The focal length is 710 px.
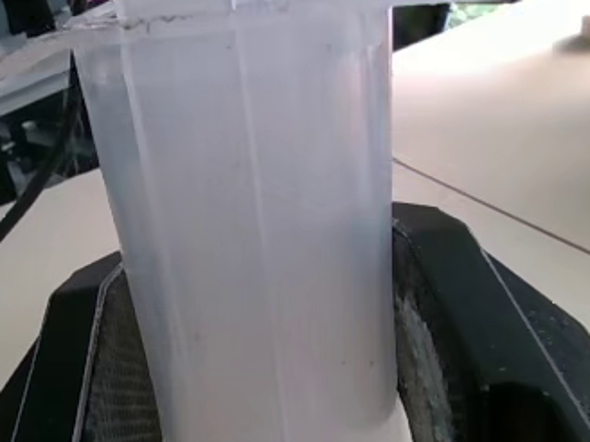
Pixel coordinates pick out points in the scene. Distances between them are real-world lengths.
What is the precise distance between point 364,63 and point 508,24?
685 millimetres

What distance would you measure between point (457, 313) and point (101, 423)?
0.113 feet

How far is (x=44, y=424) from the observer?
2.42 inches

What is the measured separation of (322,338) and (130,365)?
0.86 inches

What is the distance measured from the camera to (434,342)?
0.072m

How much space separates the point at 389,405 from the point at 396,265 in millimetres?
18

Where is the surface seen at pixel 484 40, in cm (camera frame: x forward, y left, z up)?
(67.4, -17.0, 16.5)

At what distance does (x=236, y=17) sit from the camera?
0.219ft

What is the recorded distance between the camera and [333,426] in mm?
85

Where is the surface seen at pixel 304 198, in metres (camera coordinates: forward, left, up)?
(0.074, -0.001, 0.002)

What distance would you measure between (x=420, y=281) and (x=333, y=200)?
12mm

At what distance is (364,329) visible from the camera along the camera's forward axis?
0.083 m

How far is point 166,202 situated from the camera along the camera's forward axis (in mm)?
73

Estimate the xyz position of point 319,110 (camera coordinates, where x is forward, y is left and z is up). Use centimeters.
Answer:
(7.2, -0.2, 1.1)

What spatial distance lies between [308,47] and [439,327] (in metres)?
0.030

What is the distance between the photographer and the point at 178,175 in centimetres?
7.2

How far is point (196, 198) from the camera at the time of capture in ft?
0.238

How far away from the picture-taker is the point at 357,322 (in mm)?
82
